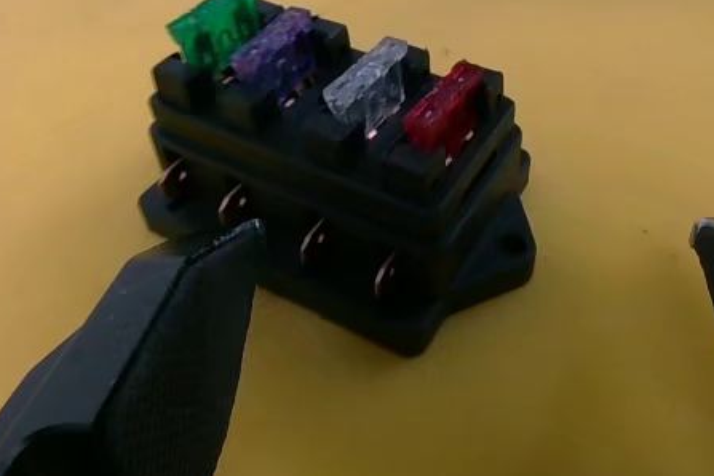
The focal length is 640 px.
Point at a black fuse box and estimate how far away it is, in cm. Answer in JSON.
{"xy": [393, 235], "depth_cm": 10.3}
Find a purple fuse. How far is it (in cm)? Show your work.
Position in the image: (277, 63)
Opposite edges: (260, 30), (302, 80)
Size in the image = sqrt((302 - 260)^2 + (80 - 30)^2) = 65 px
Physical size ≈ 1.2 cm
Distance from the camera = focal length * physical size / size in the image = 640 * 1.2 / 65 = 11.8 cm
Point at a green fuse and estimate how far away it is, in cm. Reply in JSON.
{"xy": [222, 23], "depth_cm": 11.9}
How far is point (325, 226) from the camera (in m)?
0.11
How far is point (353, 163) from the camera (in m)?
0.10
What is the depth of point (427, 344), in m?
0.11
